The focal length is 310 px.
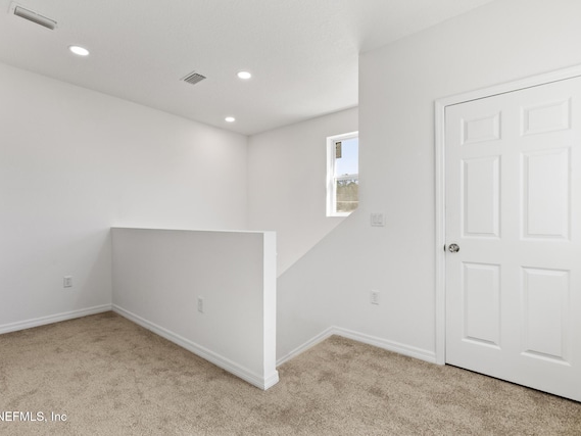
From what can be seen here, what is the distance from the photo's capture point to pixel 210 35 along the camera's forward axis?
8.23 feet

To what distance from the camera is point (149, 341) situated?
2.73 metres

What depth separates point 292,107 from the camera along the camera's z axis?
13.6 ft

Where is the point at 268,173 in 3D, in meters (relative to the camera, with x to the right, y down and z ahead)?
(-0.39, -0.76, 5.19)

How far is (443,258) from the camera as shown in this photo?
2.38m

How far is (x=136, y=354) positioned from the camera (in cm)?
245

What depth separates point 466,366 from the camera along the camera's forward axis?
228 cm

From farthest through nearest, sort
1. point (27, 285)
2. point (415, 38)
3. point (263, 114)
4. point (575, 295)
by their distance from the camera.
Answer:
point (263, 114)
point (27, 285)
point (415, 38)
point (575, 295)

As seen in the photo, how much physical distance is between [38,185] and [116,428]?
2734mm

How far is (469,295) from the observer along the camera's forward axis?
2283 mm

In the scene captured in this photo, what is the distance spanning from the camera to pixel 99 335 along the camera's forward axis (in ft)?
9.42

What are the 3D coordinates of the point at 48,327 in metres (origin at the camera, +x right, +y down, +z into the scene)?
(-2.50, 1.13, 3.09)

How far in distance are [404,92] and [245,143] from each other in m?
3.43

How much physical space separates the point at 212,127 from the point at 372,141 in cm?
306

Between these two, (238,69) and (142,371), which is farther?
(238,69)

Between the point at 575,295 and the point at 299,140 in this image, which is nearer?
the point at 575,295

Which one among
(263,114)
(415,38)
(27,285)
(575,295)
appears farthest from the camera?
(263,114)

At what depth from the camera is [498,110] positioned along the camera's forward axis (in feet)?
7.09

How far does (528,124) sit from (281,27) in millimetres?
1901

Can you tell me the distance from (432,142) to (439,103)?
0.95 ft

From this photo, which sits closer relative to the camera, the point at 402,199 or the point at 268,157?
the point at 402,199

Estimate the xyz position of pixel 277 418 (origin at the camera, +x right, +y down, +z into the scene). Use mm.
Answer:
(-75, 1109, 1698)

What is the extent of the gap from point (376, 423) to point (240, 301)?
3.54 ft
